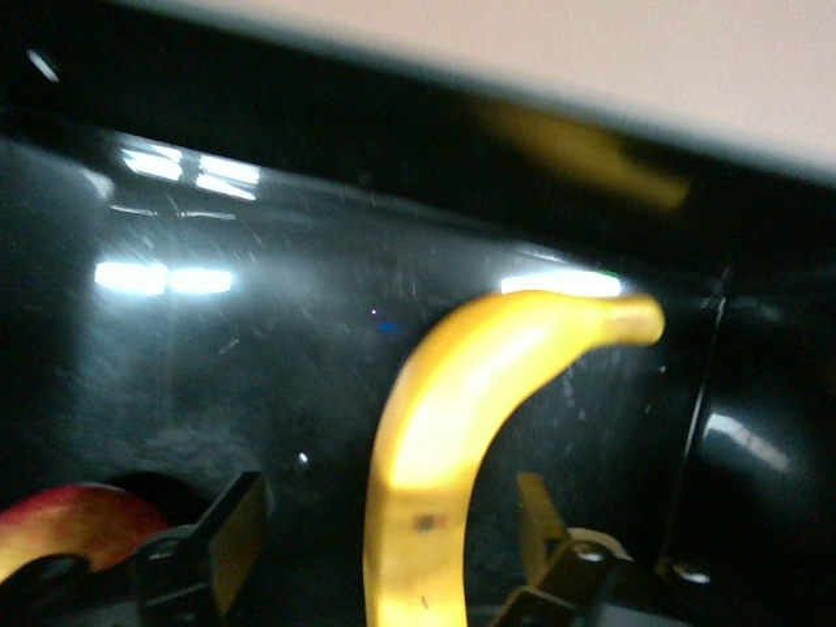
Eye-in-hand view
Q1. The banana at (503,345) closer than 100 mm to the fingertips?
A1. Yep.

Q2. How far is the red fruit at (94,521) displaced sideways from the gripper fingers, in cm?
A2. Left 9.4 cm.

